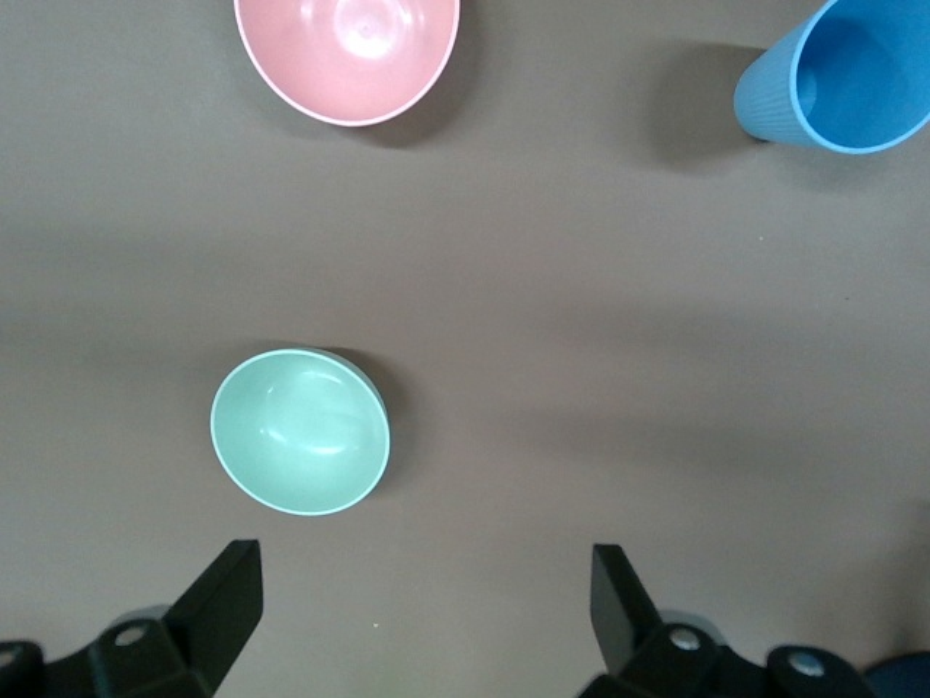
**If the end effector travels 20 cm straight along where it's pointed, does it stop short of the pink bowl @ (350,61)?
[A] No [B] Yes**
B

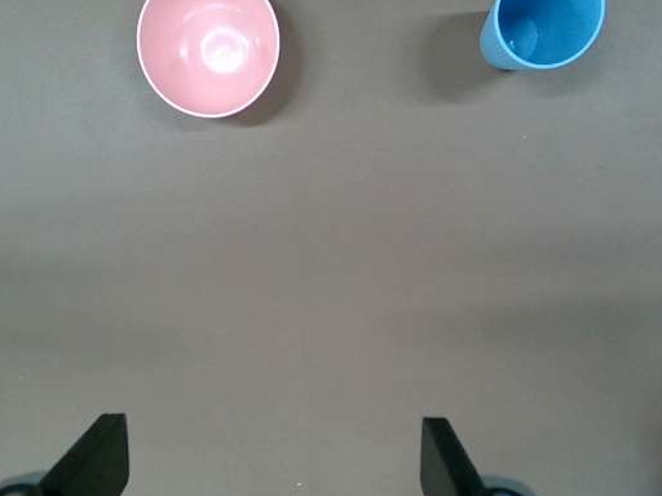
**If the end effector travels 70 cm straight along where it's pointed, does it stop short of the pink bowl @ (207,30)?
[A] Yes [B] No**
B

